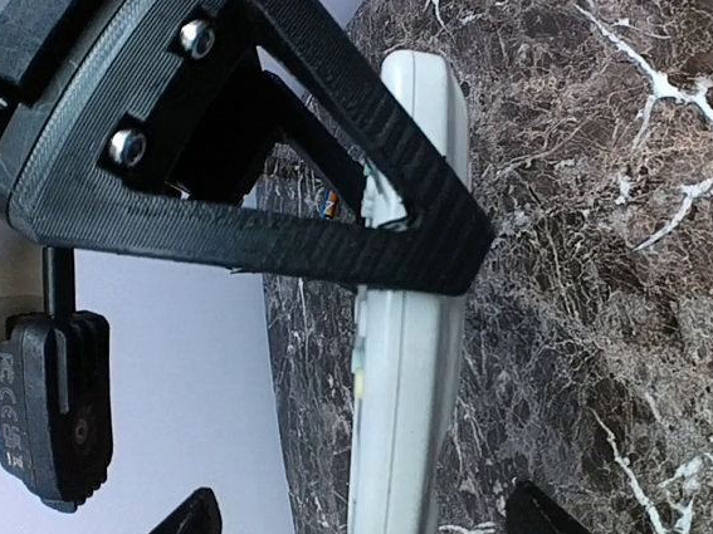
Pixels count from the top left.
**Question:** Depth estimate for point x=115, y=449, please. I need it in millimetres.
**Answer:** 478

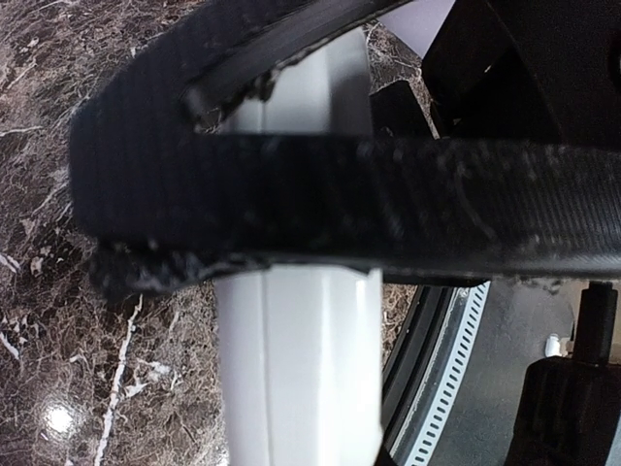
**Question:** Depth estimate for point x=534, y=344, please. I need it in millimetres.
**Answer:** 457

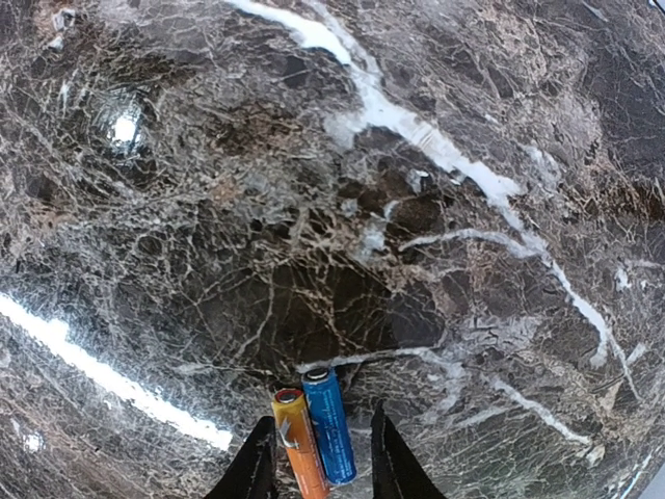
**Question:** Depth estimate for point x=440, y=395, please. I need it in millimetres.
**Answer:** 109

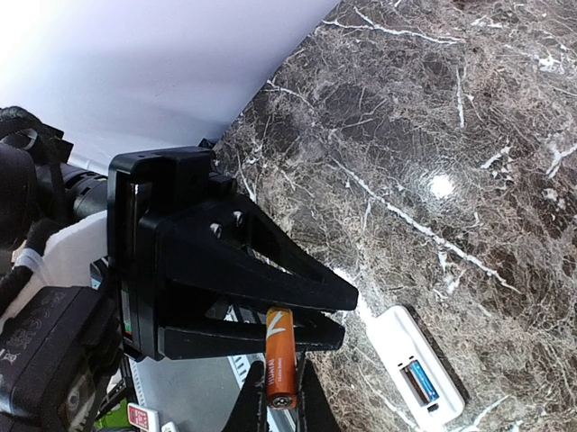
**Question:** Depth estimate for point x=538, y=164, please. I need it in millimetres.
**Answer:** 228

